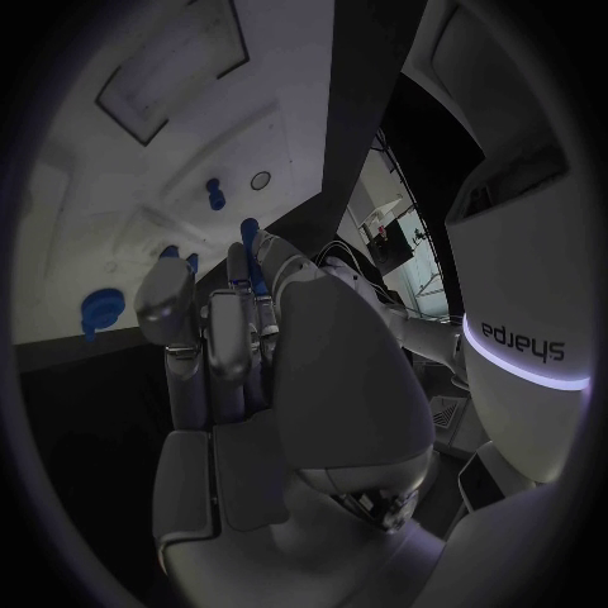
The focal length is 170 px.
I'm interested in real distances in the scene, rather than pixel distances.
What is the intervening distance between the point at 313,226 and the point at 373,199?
50.73 inches

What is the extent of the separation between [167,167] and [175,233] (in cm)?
6.6

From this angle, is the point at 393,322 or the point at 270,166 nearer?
the point at 270,166

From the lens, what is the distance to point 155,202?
0.098 metres

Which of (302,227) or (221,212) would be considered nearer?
(221,212)

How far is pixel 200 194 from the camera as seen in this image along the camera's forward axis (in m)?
0.124

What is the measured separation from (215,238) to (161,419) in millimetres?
685

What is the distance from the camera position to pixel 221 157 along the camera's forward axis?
0.347 ft

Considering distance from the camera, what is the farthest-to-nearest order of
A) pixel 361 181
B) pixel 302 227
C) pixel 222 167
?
pixel 361 181, pixel 302 227, pixel 222 167

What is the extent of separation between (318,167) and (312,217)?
136 millimetres

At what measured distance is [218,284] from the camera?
1.092 feet

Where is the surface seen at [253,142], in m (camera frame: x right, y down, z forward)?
(-0.037, -0.103, 0.111)

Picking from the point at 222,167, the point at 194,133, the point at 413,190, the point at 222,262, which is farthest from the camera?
the point at 413,190

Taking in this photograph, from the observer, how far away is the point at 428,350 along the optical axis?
392 millimetres

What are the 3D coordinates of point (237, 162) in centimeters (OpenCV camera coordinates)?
(-5.2, -9.5, 11.9)

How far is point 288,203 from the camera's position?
0.228 meters

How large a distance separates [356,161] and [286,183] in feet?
0.433

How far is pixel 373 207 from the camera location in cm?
134.4

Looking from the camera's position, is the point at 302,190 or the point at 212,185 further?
the point at 302,190

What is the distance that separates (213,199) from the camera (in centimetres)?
11.7

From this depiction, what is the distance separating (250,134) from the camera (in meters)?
0.103

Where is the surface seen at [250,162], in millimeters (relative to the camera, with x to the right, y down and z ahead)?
(-44, -99, 127)

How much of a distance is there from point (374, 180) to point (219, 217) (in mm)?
1679
